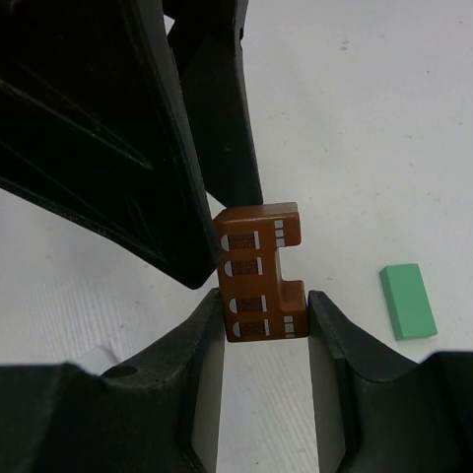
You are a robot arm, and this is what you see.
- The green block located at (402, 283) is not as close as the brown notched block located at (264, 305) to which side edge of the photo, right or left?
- left
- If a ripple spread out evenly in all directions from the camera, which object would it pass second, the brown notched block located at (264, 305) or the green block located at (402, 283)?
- the green block
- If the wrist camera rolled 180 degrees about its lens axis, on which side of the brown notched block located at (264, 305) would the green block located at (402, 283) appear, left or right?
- left
